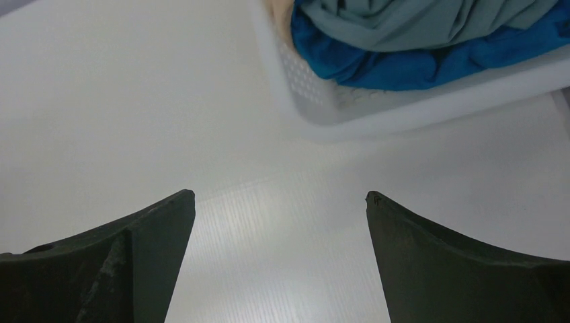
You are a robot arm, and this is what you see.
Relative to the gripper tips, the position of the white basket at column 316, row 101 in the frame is higher.
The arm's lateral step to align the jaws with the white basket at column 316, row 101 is 2.7cm right.
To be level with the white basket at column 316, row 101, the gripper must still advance 11.4cm.
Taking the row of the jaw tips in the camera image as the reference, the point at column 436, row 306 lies below it.
